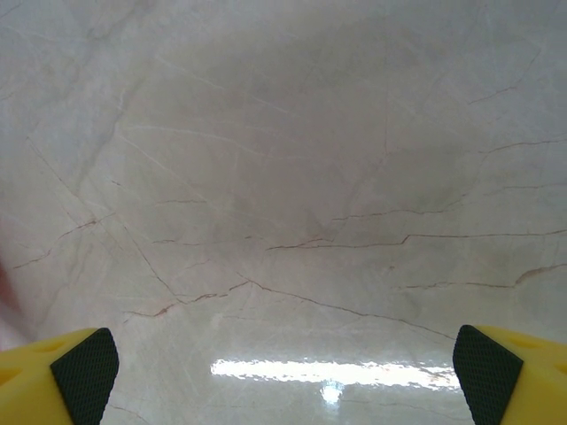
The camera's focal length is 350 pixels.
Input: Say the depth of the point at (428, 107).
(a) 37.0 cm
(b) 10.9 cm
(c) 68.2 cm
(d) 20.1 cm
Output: (b)
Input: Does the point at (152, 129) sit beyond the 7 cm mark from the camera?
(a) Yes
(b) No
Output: (a)
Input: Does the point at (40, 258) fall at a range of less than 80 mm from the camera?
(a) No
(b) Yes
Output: (a)
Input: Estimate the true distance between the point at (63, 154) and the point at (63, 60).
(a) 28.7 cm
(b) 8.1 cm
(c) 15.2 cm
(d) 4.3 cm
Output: (d)
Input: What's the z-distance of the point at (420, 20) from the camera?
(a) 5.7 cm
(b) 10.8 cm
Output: (b)
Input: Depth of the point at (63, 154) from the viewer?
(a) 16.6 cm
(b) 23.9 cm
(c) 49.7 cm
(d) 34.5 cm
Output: (a)
